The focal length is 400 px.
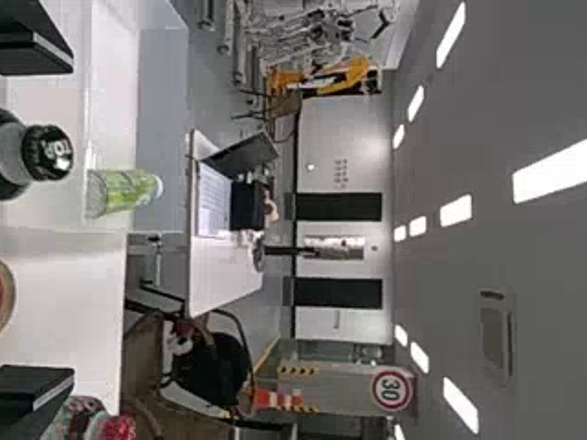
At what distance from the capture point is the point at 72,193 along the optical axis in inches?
14.69

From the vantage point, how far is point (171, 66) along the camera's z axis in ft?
2.068

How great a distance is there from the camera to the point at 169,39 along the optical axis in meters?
0.630

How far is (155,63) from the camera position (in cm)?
63.0
